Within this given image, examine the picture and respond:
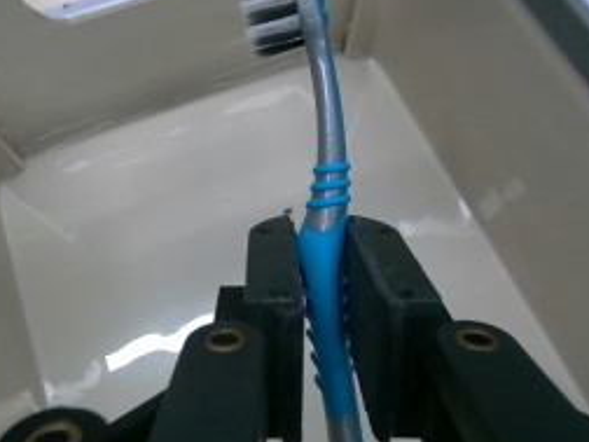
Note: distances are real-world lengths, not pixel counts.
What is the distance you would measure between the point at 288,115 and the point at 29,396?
14.4 centimetres

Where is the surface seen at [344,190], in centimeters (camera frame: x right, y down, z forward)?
(0.9, -0.5, 8.9)

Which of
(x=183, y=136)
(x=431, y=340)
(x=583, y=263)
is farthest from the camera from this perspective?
(x=183, y=136)

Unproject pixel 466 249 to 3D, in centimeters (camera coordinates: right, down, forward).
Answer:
(6.6, 1.1, 19.8)

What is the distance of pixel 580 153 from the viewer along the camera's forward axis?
14.5 cm

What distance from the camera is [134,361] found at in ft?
0.576

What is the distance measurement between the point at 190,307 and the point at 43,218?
6.9cm

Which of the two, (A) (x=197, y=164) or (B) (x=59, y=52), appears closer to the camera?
(B) (x=59, y=52)

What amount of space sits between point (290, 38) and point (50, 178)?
0.146 metres

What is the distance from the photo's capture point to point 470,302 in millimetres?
190

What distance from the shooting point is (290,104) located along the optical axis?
0.219 meters

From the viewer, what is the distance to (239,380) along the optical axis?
6.1cm

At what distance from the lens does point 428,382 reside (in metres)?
0.071

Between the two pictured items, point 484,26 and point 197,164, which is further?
point 197,164

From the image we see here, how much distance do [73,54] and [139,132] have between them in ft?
0.134

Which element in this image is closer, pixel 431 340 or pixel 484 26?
pixel 431 340

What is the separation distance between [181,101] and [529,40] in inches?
5.33

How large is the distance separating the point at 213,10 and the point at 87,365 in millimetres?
139

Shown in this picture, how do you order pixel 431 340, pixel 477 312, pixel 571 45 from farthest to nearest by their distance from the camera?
pixel 477 312, pixel 571 45, pixel 431 340

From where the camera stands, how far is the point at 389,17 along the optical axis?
0.207 m

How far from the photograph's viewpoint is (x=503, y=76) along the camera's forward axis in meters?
0.163

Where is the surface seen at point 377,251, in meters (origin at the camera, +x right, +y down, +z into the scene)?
(0.013, 0.005, 0.083)

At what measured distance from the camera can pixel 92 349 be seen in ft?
0.579
